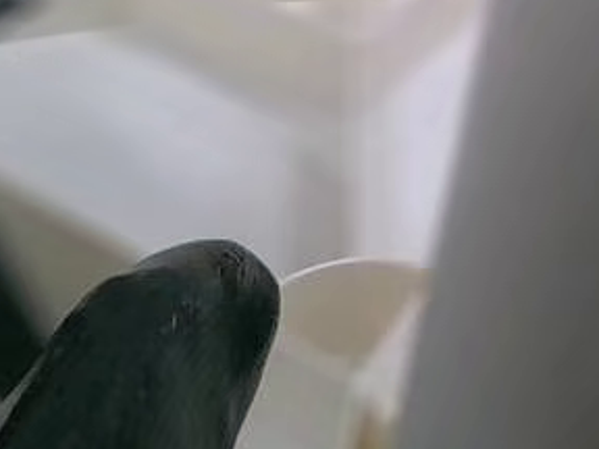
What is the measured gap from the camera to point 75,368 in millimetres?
71

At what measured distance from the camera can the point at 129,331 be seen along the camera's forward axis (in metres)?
0.074

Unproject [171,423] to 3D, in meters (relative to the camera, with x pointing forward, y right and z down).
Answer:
(0.071, -0.010, 0.015)

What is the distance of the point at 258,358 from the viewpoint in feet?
0.303

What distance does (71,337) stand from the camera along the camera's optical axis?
75mm

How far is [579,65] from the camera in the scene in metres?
0.055

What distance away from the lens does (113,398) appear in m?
0.068

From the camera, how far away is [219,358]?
0.267 ft

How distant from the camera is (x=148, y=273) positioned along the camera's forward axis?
8.7 cm

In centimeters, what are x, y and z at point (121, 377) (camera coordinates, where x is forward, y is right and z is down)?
(6.9, -1.3, 1.1)

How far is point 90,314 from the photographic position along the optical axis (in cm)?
7.8

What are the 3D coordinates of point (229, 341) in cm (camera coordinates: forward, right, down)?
(8.4, -0.6, 1.1)
